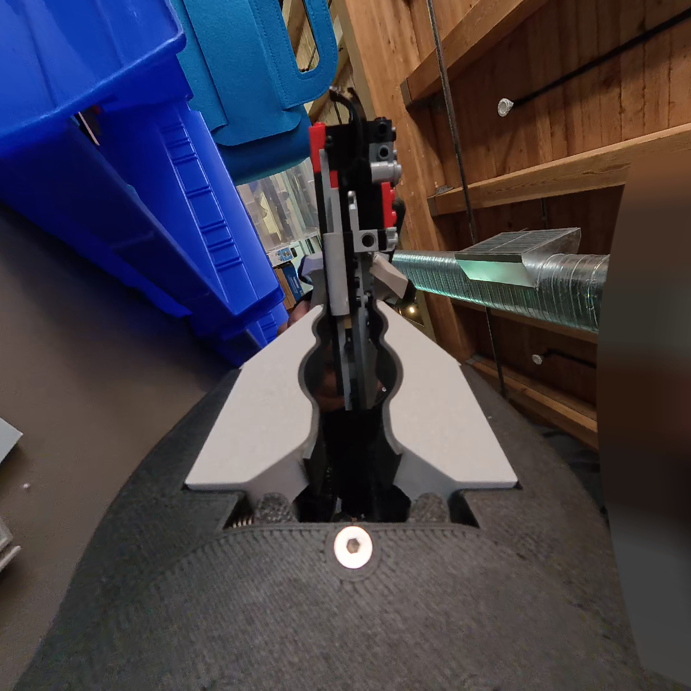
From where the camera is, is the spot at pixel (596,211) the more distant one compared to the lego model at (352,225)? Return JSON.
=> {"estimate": true}
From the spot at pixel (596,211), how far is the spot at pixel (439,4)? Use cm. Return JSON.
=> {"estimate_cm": 246.0}
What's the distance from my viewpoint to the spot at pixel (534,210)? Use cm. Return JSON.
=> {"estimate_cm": 284.2}
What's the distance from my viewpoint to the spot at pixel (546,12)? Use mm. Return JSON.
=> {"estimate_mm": 2092}
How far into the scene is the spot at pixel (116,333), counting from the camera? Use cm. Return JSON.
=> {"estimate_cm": 18.6}
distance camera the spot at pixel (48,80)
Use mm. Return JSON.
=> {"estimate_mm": 110}
